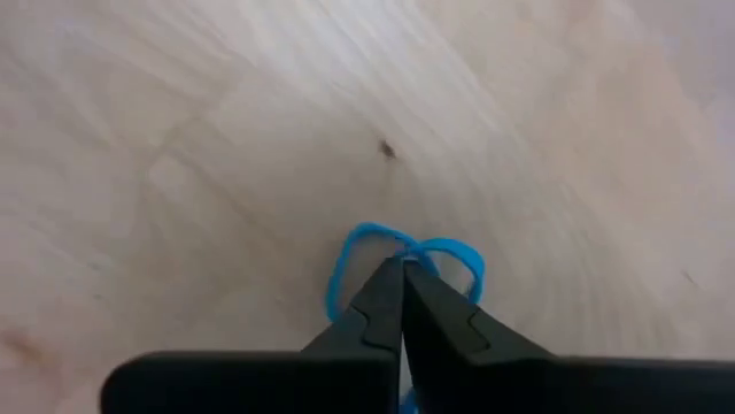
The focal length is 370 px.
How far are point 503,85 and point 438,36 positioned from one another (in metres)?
0.024

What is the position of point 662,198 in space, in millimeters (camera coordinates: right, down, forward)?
(96, -4, 121)

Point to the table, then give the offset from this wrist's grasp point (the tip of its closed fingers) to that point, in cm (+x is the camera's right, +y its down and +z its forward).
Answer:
(172, 137), offset (-6.8, -4.0, 0.0)

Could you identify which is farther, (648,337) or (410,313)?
(648,337)

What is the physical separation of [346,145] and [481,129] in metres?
0.042

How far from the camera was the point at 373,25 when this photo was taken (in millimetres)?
106

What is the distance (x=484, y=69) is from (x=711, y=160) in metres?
0.081

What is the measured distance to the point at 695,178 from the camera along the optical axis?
0.120 m

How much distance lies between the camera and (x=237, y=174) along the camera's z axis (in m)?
0.112

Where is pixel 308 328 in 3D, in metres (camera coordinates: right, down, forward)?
(-0.020, 0.039, 0.122)

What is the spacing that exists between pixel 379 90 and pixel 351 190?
1.21 inches

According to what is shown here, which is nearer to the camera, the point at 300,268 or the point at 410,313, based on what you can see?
the point at 410,313

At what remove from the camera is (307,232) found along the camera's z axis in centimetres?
11.6

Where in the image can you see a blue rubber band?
(457, 247)

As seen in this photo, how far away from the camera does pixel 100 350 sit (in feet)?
0.391

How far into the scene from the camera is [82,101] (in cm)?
10.5

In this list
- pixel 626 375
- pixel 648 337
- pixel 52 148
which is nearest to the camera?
pixel 626 375

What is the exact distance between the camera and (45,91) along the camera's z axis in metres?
0.104

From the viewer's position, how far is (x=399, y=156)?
11.3cm
